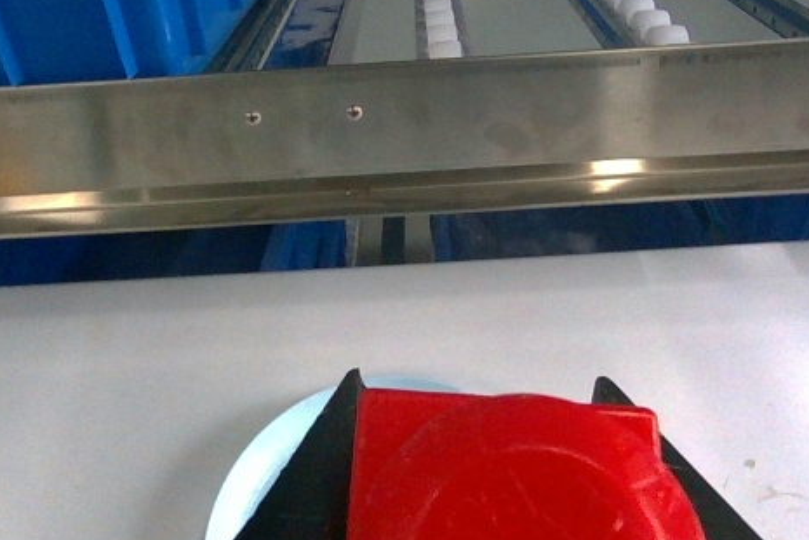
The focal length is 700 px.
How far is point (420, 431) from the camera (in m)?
0.073
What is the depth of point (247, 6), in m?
0.502
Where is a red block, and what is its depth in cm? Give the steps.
Position in the image: (514, 519)
Edge pixels: (350, 516), (695, 516)
Apparent span = 695 − 350 = 345 px
True span ≈ 3.3 cm
Depth = focal length × true span ÷ apparent span = 700 × 3.3 ÷ 345 = 6.7 cm
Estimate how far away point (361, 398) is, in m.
0.081
